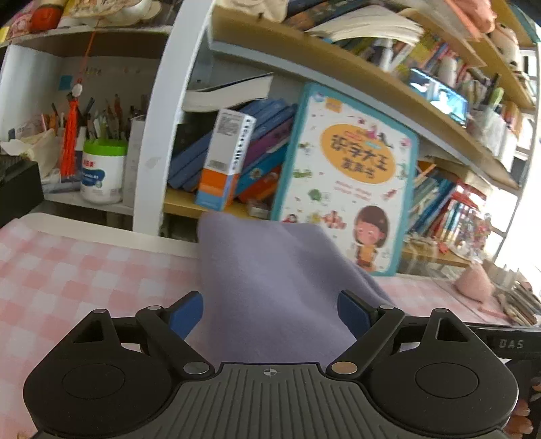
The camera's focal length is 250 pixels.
nearer the camera, the folded lilac garment located at <271, 277> or the white shelf post located at <159, 135>: The folded lilac garment
the green lid located at <105, 147> observed depth: 12.7 inches
camera range to point <261, 267>: 8.7 inches
point <239, 342> distance from lens: 5.5 inches
real distance point <277, 243> to the folded lilac garment located at <271, 277>: 2.9 inches
